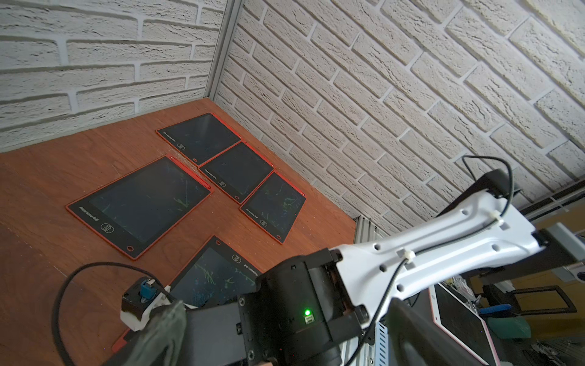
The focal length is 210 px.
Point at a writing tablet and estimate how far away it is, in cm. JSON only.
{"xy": [135, 209], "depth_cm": 39.8}
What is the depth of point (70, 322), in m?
0.275
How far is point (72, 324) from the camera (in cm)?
27.5
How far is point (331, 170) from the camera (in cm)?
72.3
